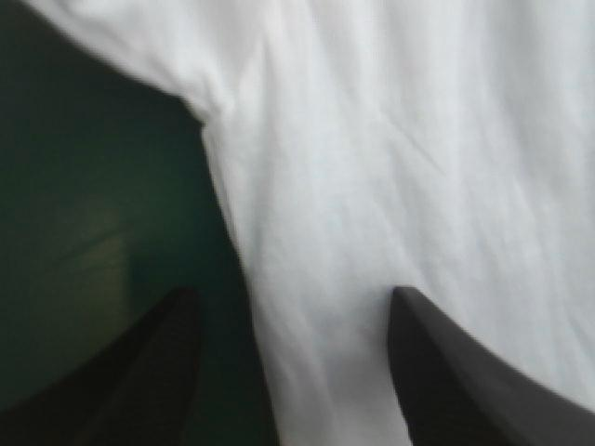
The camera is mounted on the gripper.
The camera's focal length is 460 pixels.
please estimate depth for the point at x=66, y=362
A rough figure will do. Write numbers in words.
one hundred twenty-four millimetres
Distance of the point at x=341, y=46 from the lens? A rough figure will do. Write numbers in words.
one hundred eight millimetres
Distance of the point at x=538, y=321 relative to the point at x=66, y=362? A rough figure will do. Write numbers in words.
one hundred twenty-two millimetres
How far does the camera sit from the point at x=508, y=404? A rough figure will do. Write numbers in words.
sixty-nine millimetres
